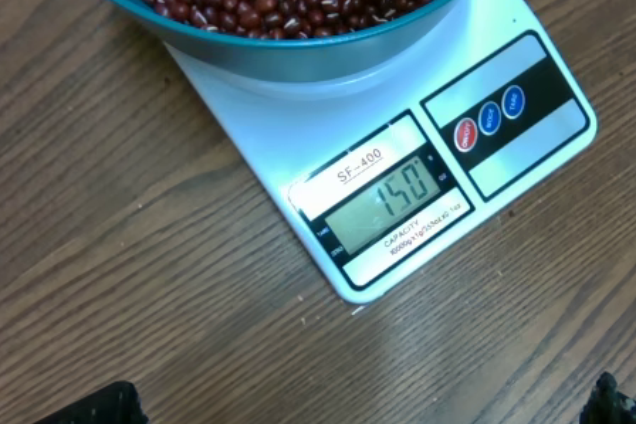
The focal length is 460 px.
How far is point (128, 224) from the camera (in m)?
0.216
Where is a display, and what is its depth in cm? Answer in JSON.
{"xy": [402, 190], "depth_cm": 21.0}
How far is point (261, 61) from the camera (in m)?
0.141
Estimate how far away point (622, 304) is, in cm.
23.3
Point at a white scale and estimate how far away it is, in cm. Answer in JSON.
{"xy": [392, 152], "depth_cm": 20.9}
